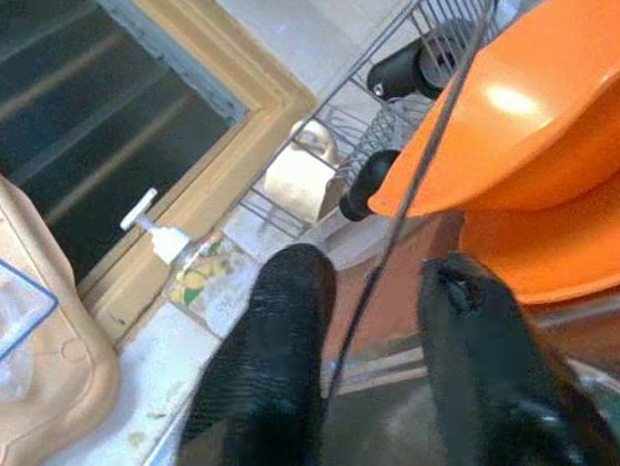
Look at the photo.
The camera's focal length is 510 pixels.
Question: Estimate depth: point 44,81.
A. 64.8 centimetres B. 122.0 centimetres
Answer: A

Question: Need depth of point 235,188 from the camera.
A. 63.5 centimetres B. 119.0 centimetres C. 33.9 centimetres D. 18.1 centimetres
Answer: A

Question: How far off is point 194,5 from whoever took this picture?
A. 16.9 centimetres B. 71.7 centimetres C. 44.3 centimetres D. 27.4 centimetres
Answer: B

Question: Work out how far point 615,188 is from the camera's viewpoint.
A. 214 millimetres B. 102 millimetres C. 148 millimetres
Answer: A

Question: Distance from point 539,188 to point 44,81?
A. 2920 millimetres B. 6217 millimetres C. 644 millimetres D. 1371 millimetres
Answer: C

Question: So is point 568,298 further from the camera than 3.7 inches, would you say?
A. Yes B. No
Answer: A

